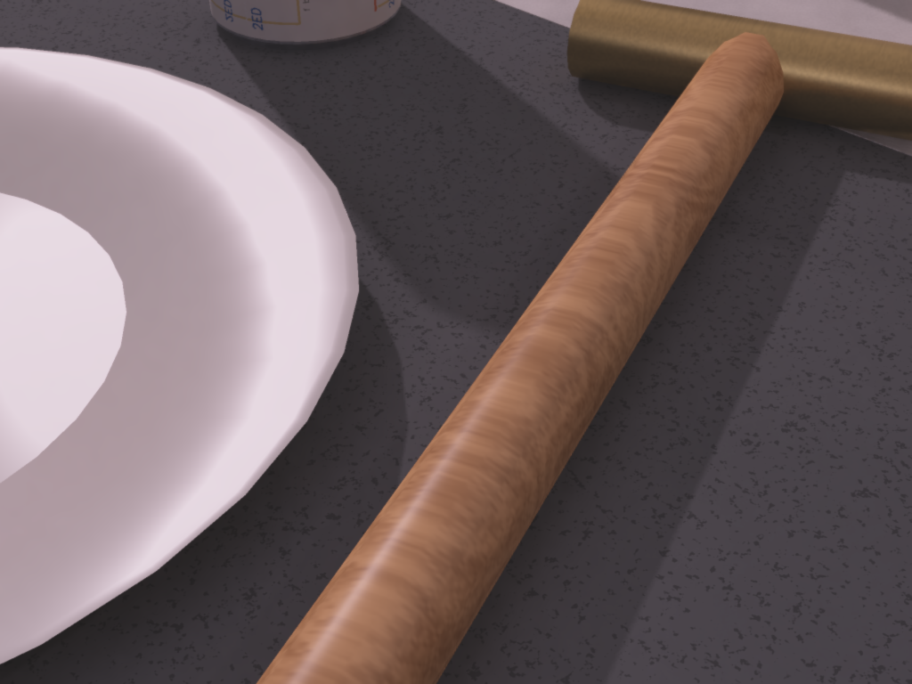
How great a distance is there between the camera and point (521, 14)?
0.48m

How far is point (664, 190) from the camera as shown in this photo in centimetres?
33.1

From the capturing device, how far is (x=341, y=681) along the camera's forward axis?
0.21m

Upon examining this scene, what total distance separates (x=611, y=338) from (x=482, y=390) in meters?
0.04

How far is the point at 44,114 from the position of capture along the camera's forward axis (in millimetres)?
394

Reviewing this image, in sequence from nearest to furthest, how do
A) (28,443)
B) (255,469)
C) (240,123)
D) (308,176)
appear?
(255,469)
(28,443)
(308,176)
(240,123)

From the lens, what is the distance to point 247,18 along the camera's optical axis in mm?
449

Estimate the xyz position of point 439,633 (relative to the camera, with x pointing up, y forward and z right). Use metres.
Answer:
(-0.049, 0.229, -0.003)

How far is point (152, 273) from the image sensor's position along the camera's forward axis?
339 millimetres

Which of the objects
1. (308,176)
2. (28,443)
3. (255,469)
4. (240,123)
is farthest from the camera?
(240,123)

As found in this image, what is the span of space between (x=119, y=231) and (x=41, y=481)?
9.7 cm

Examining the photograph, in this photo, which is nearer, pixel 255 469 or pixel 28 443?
pixel 255 469

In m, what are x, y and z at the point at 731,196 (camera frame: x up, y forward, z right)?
(0.040, 0.377, 0.076)

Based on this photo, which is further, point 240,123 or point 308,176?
point 240,123

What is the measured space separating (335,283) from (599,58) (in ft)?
0.48

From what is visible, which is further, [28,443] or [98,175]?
[98,175]

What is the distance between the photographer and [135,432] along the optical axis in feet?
0.94

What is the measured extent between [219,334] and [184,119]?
98 mm

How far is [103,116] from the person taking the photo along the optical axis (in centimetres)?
39.0

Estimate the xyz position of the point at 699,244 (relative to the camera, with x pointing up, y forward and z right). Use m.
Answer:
(0.026, 0.358, 0.064)

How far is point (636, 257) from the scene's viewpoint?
31.0cm

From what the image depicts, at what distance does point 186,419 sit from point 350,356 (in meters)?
0.05

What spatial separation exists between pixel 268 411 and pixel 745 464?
0.10 metres
